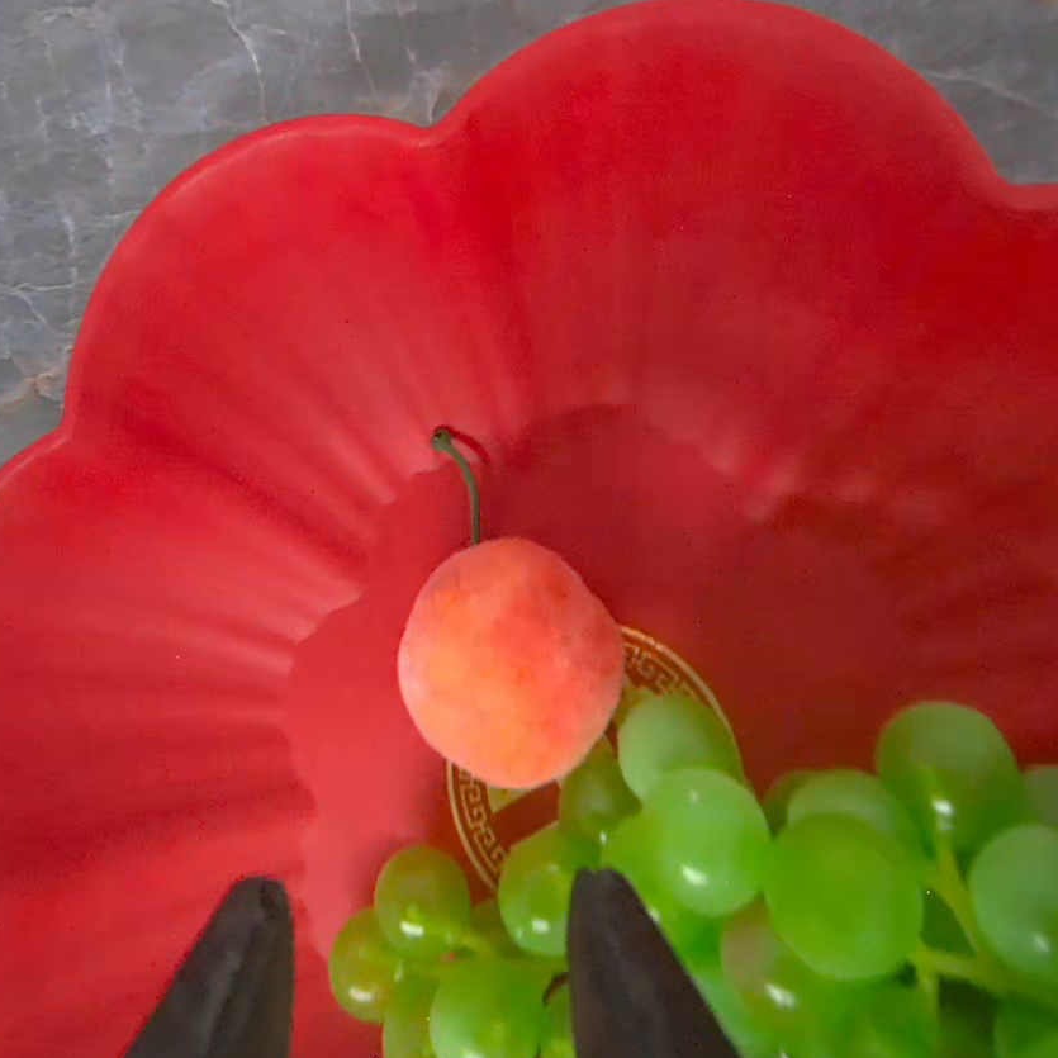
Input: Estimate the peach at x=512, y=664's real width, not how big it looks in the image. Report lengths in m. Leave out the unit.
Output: 0.039
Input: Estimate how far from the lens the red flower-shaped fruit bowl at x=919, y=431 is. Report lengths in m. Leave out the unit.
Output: 0.150
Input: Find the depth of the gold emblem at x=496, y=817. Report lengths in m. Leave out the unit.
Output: 0.179
